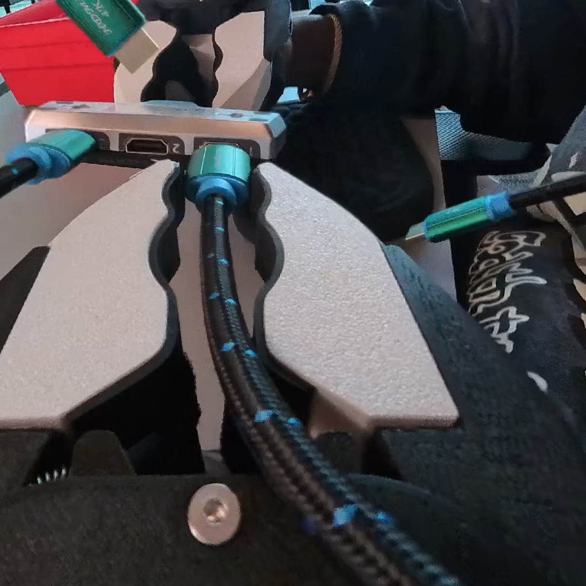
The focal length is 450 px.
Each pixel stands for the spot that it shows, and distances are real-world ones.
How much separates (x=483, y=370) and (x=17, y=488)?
0.218ft

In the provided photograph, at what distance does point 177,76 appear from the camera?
22.4cm

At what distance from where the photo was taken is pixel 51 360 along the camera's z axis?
69 millimetres

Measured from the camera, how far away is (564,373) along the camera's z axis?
0.618ft

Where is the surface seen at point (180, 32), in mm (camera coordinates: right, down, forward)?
(-60, -140, 213)

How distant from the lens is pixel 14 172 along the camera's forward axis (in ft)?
0.339

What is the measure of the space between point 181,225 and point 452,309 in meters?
0.238

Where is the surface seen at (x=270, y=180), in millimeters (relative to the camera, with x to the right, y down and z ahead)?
(-6, -29, 111)

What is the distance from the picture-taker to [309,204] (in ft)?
0.347

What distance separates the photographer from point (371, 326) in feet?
0.268

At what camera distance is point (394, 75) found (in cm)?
33.5

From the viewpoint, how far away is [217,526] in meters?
0.058

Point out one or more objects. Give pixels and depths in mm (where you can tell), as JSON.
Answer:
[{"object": "red bin", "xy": [41, 47], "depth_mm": 419}, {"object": "braided black-and-blue HDMI cable", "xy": [240, 334]}]
